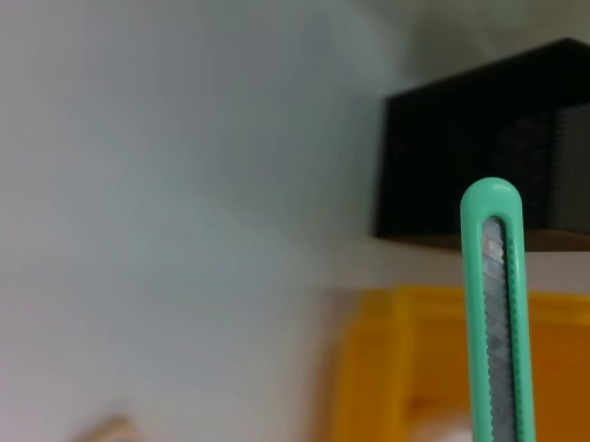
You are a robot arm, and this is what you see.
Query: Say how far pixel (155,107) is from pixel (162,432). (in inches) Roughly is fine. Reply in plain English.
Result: As the crow flies, pixel (155,107) to pixel (162,432) is 5 in.
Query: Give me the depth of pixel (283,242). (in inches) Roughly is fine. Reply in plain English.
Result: Pixel (283,242) sits 13 in from the camera.
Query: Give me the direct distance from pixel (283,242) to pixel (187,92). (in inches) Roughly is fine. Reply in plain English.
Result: The 3D distance between pixel (283,242) and pixel (187,92) comes to 3 in.
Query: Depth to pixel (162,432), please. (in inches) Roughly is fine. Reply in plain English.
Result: The camera depth at pixel (162,432) is 11 in.
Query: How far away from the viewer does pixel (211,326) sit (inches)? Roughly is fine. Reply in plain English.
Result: Pixel (211,326) lies at roughly 12 in from the camera.
